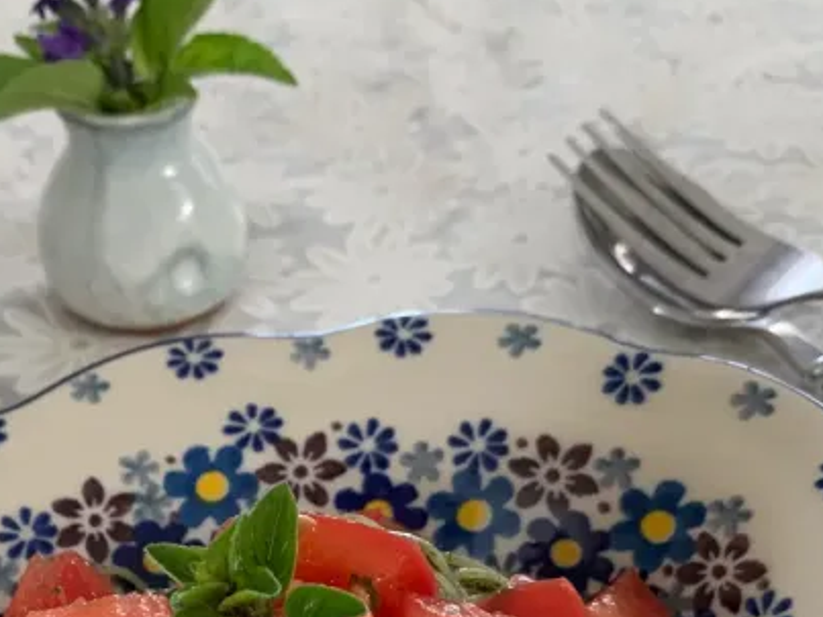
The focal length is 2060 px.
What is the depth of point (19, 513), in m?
0.383
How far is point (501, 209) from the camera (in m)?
0.503
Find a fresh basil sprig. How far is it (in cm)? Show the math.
Position in the image: (246, 591)
Edge pixels: (172, 605), (354, 595)
Span in pixels = sqrt((354 - 172)**2 + (605 - 595)**2) = 182 px
True span ~ 2.9 cm
Depth = focal length * true span / span in pixels = 2060 * 2.9 / 182 = 32.8 cm
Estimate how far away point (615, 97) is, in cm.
54.5
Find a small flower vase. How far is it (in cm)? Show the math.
Position in the image: (139, 221)
Edge pixels: (115, 115), (166, 327)
Span in pixels = sqrt((166 - 115)**2 + (327 - 115)**2) = 218 px
True span ~ 4.7 cm
Depth = focal length * true span / span in pixels = 2060 * 4.7 / 218 = 44.4 cm
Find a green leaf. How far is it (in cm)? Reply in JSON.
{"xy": [5, 95], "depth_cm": 40.3}
